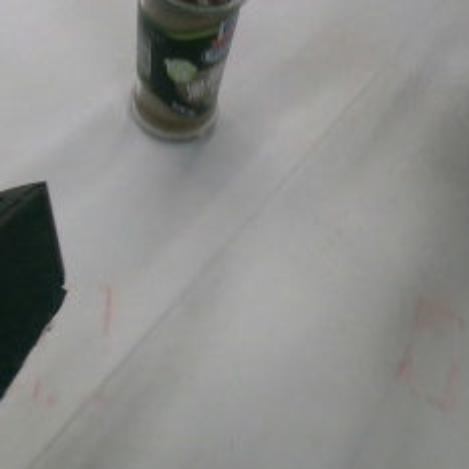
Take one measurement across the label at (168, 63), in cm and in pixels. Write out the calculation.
Actual size ≈ 3.4 cm
Edges: (137, 63), (223, 65)
Size in the image = √((223 - 137)² + (65 - 63)²) = 86 px
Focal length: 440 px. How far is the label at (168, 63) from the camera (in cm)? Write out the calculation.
Depth = focal length × actual size / size in the image = 440 × 3.4 / 86 = 17.4 cm
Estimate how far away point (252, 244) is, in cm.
19.7
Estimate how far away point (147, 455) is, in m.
0.152
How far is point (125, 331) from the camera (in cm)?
16.8
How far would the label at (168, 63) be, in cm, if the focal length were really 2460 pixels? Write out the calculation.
Depth = focal length × actual size / size in the image = 2460 × 3.4 / 86 = 97.3 cm
